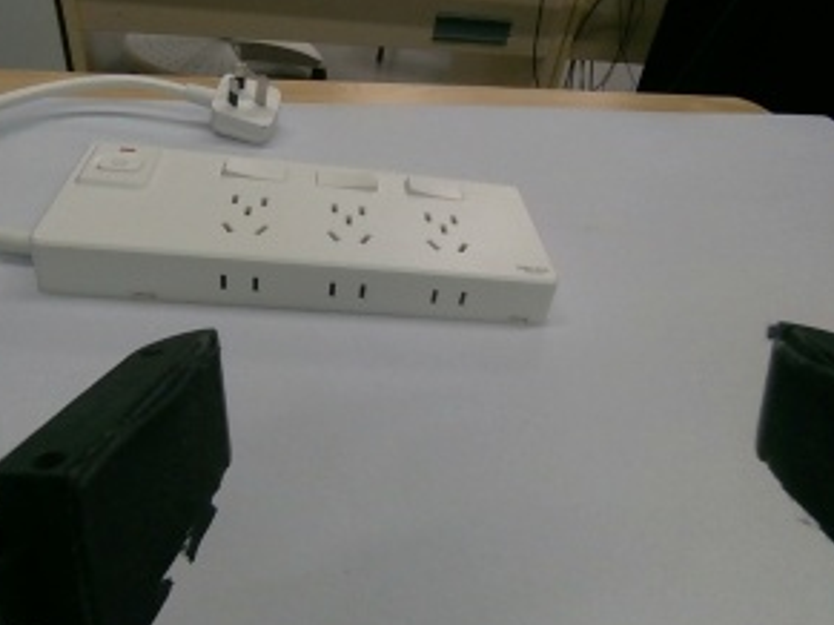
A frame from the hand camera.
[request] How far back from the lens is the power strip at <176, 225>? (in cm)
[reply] Approximately 25.6 cm.
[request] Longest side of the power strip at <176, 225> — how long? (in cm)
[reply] Approximately 21.2 cm.
